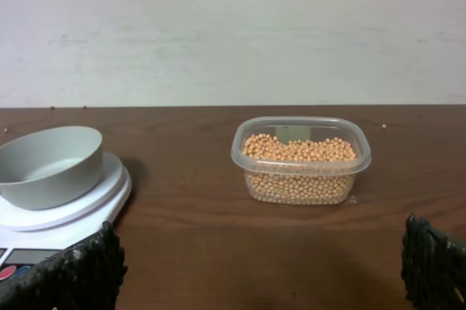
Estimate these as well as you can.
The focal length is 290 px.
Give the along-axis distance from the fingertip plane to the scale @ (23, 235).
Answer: Projected onto the approach axis, the distance from the fingertips to the scale @ (23, 235) comes to 158 millimeters.
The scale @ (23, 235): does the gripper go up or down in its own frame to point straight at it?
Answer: For pointing at the scale @ (23, 235), the required vertical shift in the end effector's frame is down.
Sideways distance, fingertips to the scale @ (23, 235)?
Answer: Measured left/right from the fingertips, the scale @ (23, 235) sits 244 millimeters to the left.
